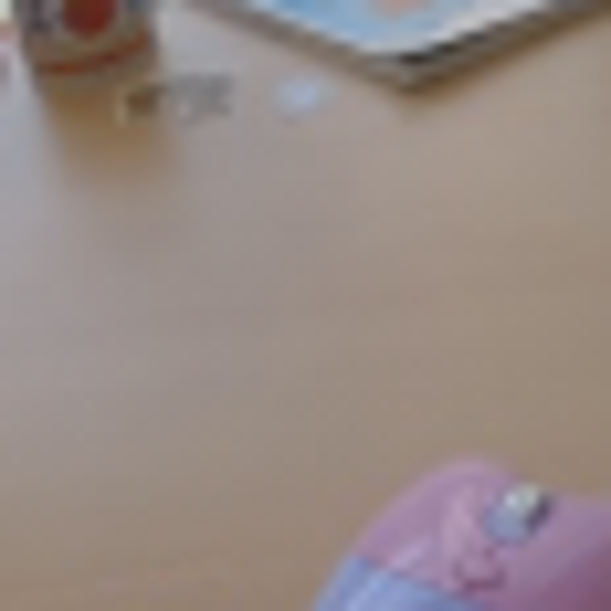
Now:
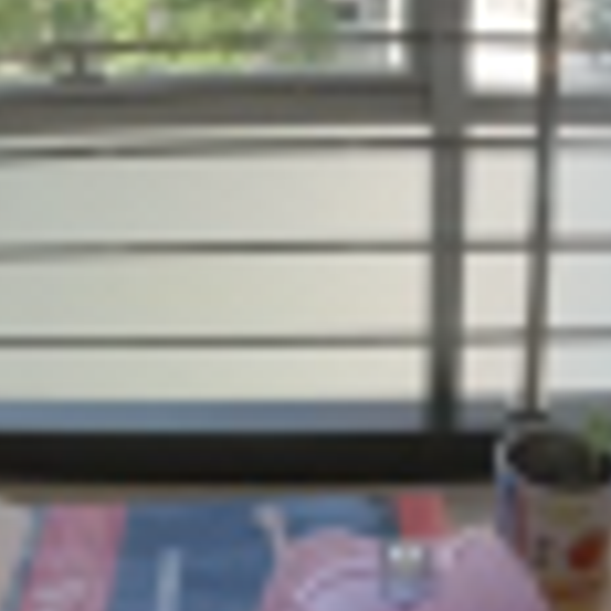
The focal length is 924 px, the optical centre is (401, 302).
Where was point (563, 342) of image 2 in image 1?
out of view
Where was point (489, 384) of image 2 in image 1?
hidden
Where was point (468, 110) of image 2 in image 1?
out of view
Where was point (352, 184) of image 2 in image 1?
out of view
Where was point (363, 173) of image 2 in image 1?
out of view
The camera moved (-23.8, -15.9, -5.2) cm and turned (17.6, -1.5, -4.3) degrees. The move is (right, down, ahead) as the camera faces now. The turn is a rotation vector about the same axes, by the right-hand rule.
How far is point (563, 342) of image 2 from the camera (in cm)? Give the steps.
Same point in image 1: out of view, so can't triangulate
Estimated depth ≈ 195.1 cm
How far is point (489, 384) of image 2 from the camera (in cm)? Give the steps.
Same point in image 1: hidden, so can't triangulate
Estimated depth ≈ 199.0 cm
